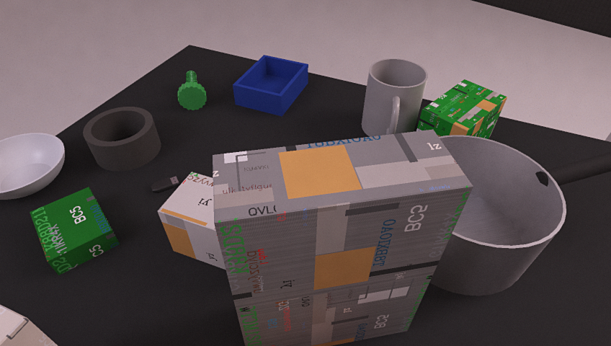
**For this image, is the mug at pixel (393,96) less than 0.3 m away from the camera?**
No.

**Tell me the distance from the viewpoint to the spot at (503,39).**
2.315 m.

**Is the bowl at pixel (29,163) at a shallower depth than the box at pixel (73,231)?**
No.

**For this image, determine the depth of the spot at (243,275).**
0.263 m.

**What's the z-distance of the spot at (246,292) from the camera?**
0.279 m.

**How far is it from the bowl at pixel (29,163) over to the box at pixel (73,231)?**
0.200 m.

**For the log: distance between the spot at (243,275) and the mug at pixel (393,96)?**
0.384 m.

